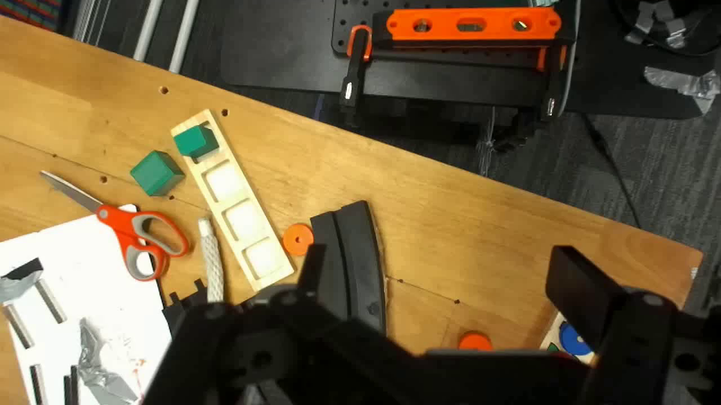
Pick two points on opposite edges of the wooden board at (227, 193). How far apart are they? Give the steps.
Actual size ≈ 21.7 cm
Edges: (188, 119), (275, 282)
Size in pixels = √((275 - 188)² + (282 - 119)²) = 185 px
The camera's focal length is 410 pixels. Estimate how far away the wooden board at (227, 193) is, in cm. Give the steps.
Distance = focal length × actual size / size in pixels = 410 × 21.7 / 185 = 48.1 cm
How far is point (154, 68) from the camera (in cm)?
49.8
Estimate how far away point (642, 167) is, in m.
1.218
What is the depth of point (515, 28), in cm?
47.9
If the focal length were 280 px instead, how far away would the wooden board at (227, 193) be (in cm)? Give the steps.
Distance = focal length × actual size / size in pixels = 280 × 21.7 / 185 = 32.8 cm
